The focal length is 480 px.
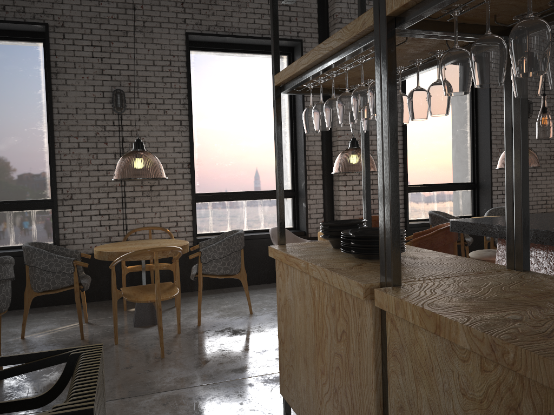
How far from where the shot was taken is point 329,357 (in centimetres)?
212

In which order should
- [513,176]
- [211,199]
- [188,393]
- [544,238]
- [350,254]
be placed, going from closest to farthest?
1. [513,176]
2. [350,254]
3. [544,238]
4. [188,393]
5. [211,199]

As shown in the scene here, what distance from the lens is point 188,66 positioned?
6138 mm

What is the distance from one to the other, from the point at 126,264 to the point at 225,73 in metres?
2.90

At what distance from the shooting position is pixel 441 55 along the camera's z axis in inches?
80.2

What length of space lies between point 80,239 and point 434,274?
499 cm

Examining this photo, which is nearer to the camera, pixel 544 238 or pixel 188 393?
pixel 544 238

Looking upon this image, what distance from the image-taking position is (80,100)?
5.81 metres

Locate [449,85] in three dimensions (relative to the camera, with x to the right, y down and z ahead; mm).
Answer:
(537, -352, 1496)

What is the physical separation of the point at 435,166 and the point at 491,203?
107 centimetres

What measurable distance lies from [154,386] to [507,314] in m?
2.75

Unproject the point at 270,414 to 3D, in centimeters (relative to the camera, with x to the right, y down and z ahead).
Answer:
(-4, 132, 292)

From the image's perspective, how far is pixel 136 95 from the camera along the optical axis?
6.01 meters

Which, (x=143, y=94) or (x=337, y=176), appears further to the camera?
(x=337, y=176)

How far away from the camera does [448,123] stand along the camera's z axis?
784 centimetres

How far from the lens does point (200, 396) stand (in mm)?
3194

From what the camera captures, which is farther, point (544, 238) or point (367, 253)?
point (544, 238)

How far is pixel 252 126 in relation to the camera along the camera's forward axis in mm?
6803

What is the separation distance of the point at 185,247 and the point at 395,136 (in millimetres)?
3492

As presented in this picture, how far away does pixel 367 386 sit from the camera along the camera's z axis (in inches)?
71.0

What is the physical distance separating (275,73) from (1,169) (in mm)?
4525

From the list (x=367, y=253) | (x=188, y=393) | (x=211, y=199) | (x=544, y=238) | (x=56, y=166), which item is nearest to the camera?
(x=367, y=253)

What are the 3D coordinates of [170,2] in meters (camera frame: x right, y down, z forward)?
(-1.36, -2.48, 6.11)
